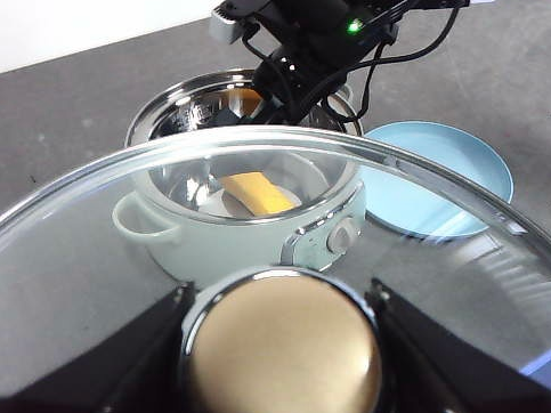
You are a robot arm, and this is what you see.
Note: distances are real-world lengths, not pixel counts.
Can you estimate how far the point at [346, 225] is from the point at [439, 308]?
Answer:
13.7 cm.
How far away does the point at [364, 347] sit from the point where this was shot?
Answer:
9.9 cm.
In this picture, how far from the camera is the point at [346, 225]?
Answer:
49.2 cm.
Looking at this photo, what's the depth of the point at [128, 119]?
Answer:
75.9 cm.
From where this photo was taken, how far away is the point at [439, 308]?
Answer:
52.9 cm.
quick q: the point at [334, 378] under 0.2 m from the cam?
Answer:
Yes.
